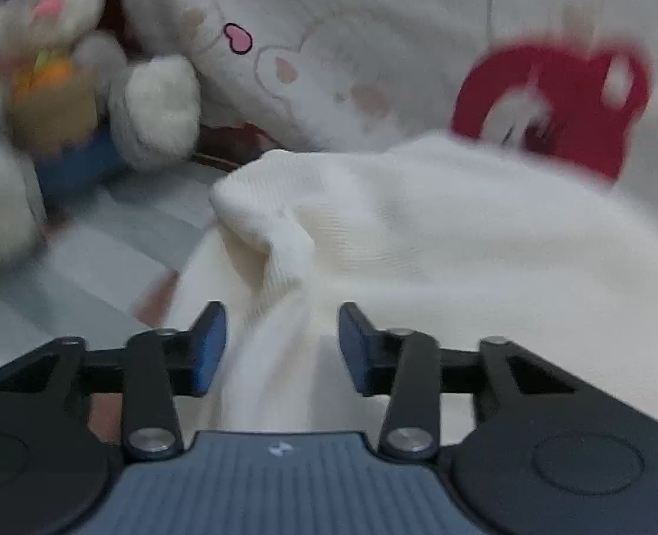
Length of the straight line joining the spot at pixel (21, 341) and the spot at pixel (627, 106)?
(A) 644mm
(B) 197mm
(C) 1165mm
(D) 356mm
(A) 644mm
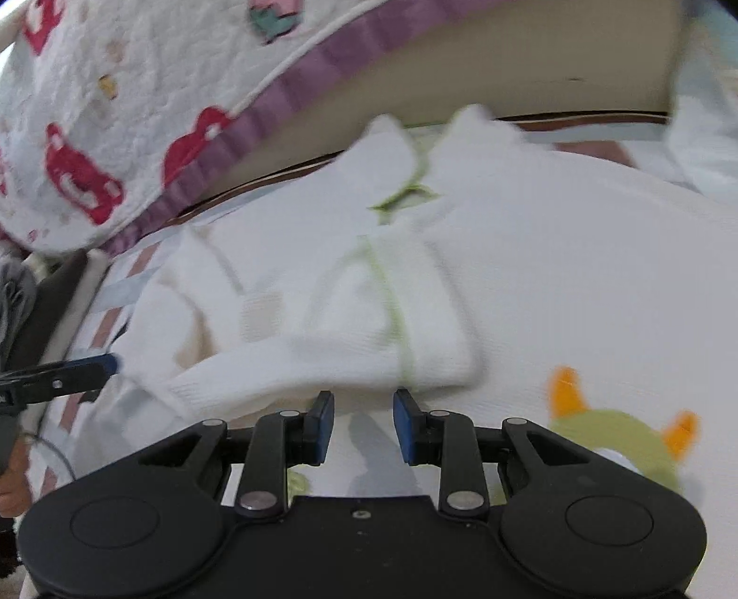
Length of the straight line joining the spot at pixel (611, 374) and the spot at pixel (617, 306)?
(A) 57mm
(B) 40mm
(B) 40mm
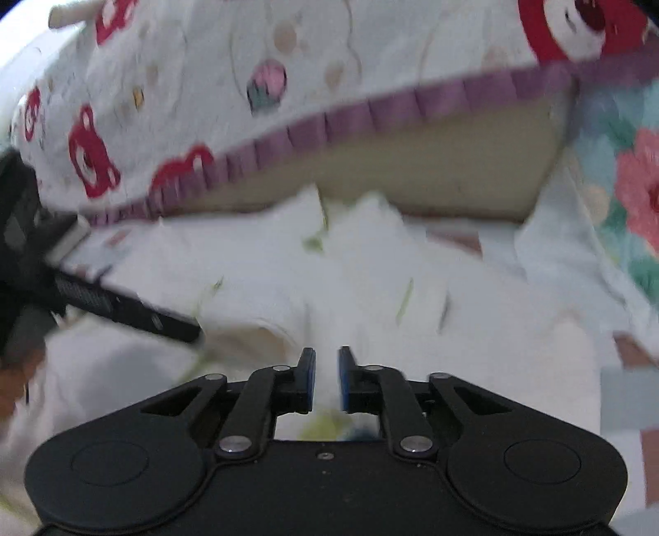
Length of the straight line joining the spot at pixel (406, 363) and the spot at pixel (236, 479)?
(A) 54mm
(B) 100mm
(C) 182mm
(C) 182mm
